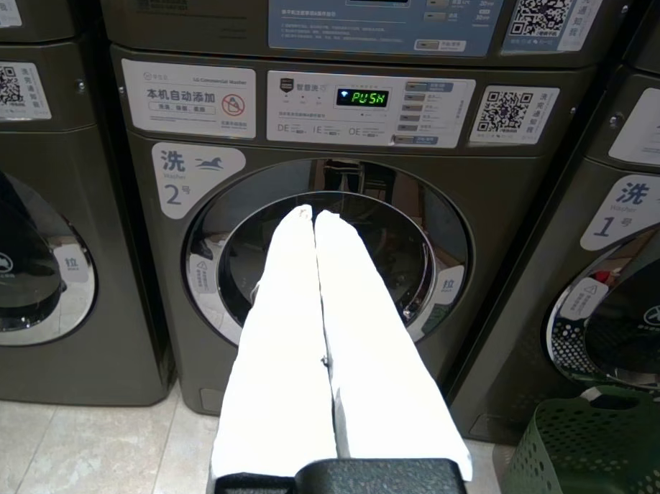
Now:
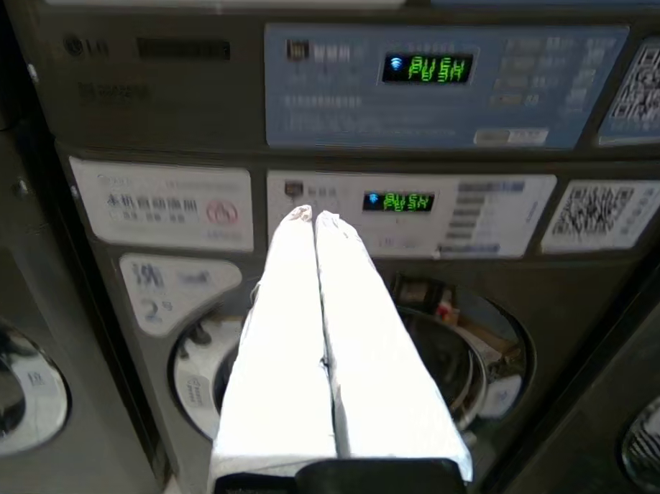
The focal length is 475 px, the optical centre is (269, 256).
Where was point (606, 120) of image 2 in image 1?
[507, 36]
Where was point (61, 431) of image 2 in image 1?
[86, 318]
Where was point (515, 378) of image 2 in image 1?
[459, 268]
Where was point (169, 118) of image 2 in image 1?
[199, 24]
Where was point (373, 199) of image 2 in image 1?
[344, 94]
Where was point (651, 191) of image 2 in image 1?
[545, 96]
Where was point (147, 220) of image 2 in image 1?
[177, 110]
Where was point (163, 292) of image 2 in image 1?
[184, 177]
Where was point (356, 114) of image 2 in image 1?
[331, 24]
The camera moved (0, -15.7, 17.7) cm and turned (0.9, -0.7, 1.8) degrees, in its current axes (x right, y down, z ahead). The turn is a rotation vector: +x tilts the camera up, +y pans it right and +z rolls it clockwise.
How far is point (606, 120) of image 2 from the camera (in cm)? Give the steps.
In image 1: (507, 36)
Lens distortion: small
With the camera's turn undone = (507, 36) rotated by (-0.9, 0.7, -1.8) degrees = (506, 36)
Disparity in x = 506 - 606 = -100 px
Pixels from centre = 506 - 269 = 237 px
Depth = (focal length · move right - pixels from centre · move ahead) / disparity = (475 · 0 - 237 · 17.7) / (-100) = (0 - 4194.9) / (-100) = -4194.9 / (-100) = 41.9 cm
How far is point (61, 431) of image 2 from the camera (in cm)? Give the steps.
In image 1: (86, 318)
Lens distortion: small
With the camera's turn undone = (86, 318) rotated by (-0.9, 0.7, -1.8) degrees = (94, 331)
Disparity in y = 331 - 431 = -100 px
Pixels from centre = 331 - 256 = 75 px
Depth = (focal length · move down - pixels from centre · move ahead) / disparity = (475 · (-15.7) - 75 · 17.7) / (-100) = (-7457.5 - 1327.5) / (-100) = -8785 / (-100) = 87.8 cm
